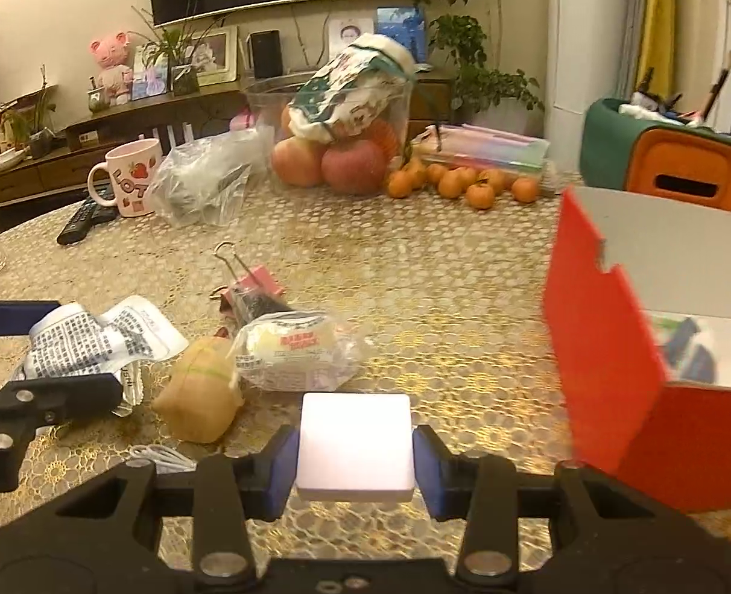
<question>Which object, the yellow wrapped bun at pixel (202, 386) or the spot at pixel (617, 440), has more distance to the camera?</question>
<answer>The yellow wrapped bun at pixel (202, 386)</answer>
<question>Give a pixel on a strawberry mug, and its distance along the optical axis in cm.</question>
<answer>(132, 178), 54.7 cm</answer>
<question>Please tell me the depth of the remote as seen from the camera.</question>
<answer>56.8 cm</answer>
<question>Which one is closer to the lens, the spot at pixel (623, 577) or the spot at pixel (547, 363), in this image?</question>
<answer>The spot at pixel (623, 577)</answer>
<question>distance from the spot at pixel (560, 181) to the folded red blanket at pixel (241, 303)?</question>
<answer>Folded red blanket not visible</answer>
<question>Between the spot at pixel (332, 529) and the spot at pixel (42, 345), which is further from where the shot was taken?</question>
<answer>The spot at pixel (332, 529)</answer>
<question>Hey, which is nearer the camera, the spot at pixel (178, 505) or the fruit container?</question>
<answer>The spot at pixel (178, 505)</answer>
